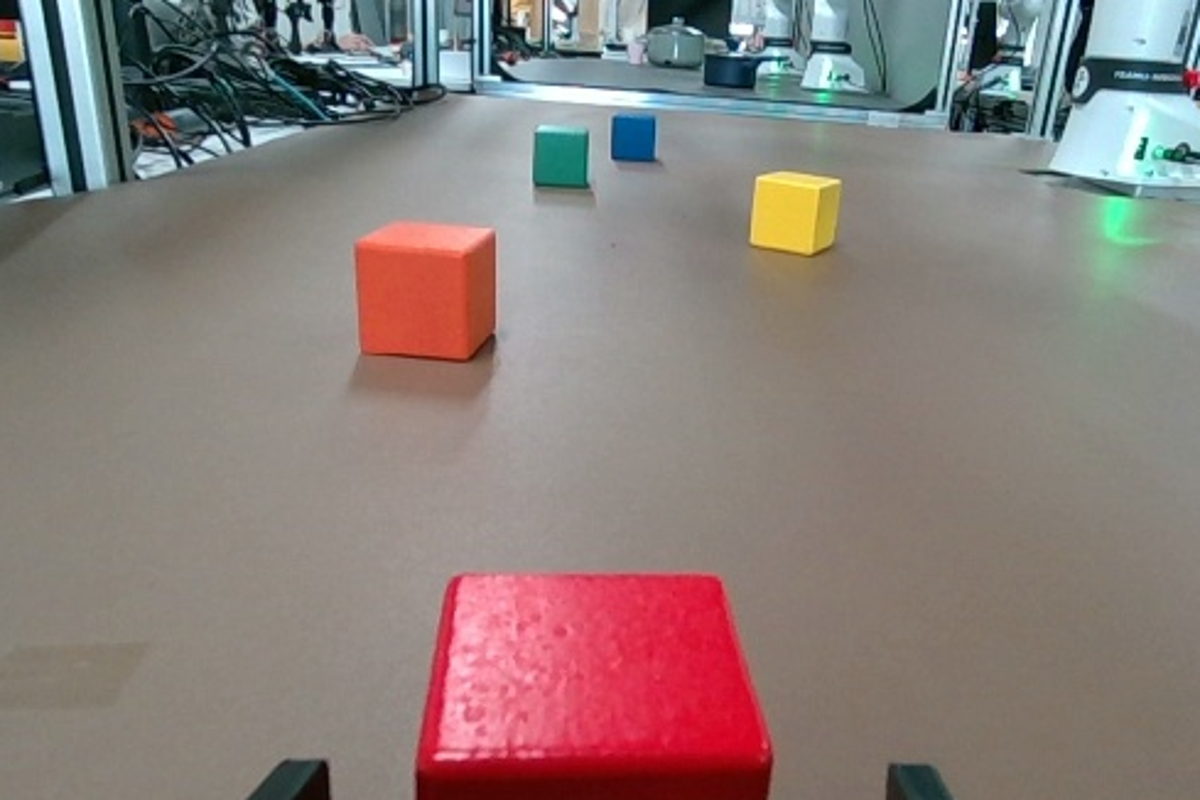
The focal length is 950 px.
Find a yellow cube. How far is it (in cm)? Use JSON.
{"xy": [796, 204], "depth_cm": 66.5}
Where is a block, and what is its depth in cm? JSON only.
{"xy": [595, 747], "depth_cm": 13.0}
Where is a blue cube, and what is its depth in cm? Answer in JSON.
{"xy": [631, 143], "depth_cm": 110.2}
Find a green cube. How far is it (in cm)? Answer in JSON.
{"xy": [560, 146], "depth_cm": 87.6}
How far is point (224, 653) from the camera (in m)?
0.21
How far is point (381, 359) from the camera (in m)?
0.41
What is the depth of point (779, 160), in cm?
120.1
